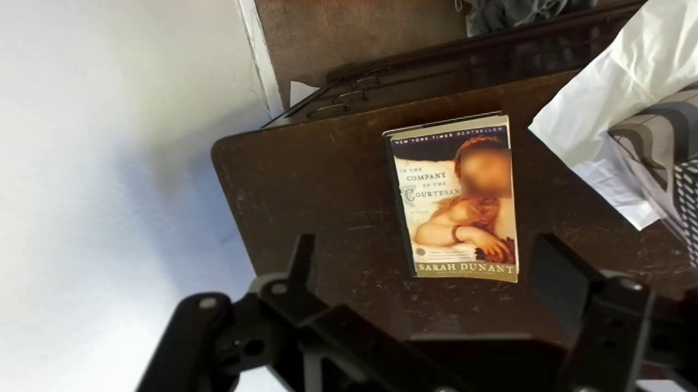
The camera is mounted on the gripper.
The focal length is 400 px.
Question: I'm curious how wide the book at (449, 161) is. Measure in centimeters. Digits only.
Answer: 15.0

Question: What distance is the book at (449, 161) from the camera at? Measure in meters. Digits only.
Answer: 0.478

